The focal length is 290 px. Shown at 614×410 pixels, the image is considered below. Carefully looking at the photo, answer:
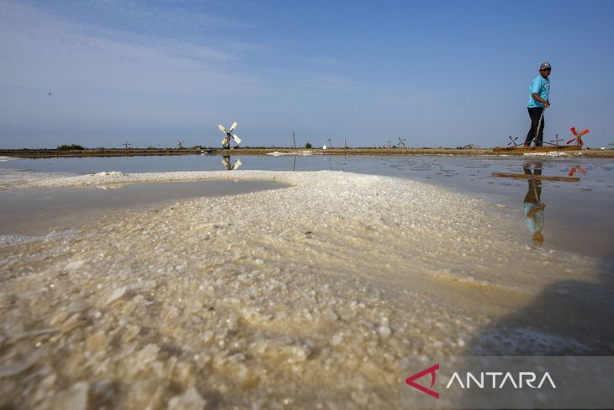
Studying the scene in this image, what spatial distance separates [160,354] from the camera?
2.04 metres

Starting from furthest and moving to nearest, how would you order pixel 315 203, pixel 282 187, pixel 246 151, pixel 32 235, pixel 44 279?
1. pixel 246 151
2. pixel 282 187
3. pixel 315 203
4. pixel 32 235
5. pixel 44 279

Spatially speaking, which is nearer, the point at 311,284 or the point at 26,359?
the point at 26,359

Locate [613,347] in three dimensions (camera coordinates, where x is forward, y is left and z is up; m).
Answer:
(2.07, -2.20, -1.02)

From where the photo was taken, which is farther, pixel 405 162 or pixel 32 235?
pixel 405 162

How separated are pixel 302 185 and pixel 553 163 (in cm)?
1942

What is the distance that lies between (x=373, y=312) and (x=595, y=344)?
158cm

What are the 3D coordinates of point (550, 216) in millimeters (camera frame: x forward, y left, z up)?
(5777, -4873, -236)

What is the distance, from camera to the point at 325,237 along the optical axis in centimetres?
469

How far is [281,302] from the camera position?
8.86 ft

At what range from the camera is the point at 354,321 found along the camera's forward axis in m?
2.42

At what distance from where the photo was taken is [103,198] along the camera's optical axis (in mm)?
9125

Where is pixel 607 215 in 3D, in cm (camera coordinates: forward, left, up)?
(584, -608, -22)

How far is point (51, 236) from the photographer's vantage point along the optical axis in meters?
4.71

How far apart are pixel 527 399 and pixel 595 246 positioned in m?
3.78

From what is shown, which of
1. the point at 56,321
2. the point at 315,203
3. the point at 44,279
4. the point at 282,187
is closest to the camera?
the point at 56,321

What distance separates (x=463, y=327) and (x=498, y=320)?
384 mm

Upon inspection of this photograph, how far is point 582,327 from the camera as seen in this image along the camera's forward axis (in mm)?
2301

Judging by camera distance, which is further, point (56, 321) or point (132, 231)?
point (132, 231)

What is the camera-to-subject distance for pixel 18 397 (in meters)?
1.71

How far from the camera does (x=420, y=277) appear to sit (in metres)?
3.34

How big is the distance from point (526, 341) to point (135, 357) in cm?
283

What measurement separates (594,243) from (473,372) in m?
3.91
